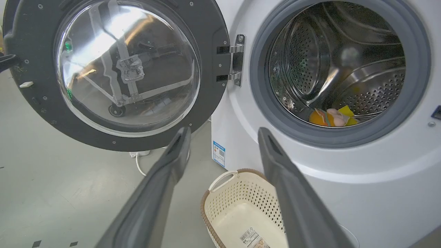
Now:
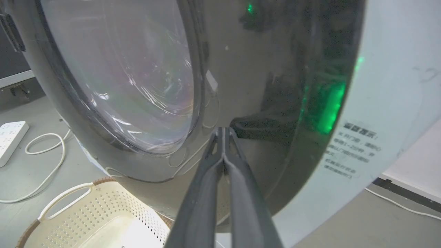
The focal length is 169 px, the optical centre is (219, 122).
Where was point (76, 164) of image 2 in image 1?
[198, 160]
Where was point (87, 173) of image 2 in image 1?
[208, 168]
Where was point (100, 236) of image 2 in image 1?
[229, 216]
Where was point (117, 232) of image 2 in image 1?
[241, 216]
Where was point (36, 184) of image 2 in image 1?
hidden
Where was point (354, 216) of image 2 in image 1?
out of view
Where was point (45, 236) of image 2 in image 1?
[208, 204]
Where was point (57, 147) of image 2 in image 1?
hidden
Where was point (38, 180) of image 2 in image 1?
hidden
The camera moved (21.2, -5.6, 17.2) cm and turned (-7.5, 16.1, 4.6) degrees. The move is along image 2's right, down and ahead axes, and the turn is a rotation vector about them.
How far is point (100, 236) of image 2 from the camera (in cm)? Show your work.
Same point in image 1: (229, 216)
Lens distortion: too large to triangulate
Depth by eye ≈ 44.0 cm
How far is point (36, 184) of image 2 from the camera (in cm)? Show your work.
Same point in image 1: hidden, so can't triangulate
Depth by eye ≈ 53.0 cm
